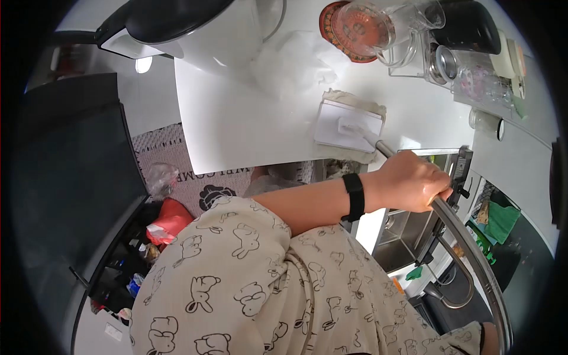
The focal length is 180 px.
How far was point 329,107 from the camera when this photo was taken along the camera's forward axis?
0.35 metres

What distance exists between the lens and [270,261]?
5.15 inches

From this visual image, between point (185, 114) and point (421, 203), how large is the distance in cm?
44.4

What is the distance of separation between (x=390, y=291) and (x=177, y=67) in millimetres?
573

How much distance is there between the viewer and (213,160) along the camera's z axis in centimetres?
38.5

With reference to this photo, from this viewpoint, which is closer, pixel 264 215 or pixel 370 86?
pixel 264 215

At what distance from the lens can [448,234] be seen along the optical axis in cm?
62.0

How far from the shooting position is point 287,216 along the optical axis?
9.22 inches

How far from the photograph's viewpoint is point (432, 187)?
0.533 feet

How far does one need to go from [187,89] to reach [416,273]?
1.38 meters

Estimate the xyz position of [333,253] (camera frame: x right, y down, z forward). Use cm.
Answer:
(5.5, 8.3, 19.8)

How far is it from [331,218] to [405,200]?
103mm

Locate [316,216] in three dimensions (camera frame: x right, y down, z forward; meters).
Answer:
(0.038, 0.045, 0.236)

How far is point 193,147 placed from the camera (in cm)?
36.6

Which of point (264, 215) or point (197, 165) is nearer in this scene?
point (264, 215)

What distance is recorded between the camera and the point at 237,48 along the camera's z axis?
0.895 feet

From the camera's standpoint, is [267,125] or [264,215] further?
[267,125]

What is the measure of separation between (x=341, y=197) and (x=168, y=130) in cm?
128.0

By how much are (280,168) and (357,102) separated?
2.979ft

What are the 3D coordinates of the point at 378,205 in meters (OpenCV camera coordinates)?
(0.124, 0.030, 0.222)

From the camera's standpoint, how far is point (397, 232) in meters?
0.90
